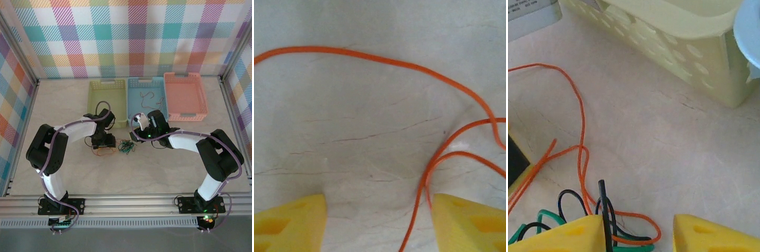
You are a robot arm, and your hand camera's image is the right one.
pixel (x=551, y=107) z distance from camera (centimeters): 21.9
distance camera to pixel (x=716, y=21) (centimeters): 9.5
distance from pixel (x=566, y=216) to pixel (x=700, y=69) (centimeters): 11.8
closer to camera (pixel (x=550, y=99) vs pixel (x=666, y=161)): pixel (x=666, y=161)
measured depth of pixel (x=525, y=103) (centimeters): 23.0
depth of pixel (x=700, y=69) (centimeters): 14.0
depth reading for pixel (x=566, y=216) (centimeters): 18.1
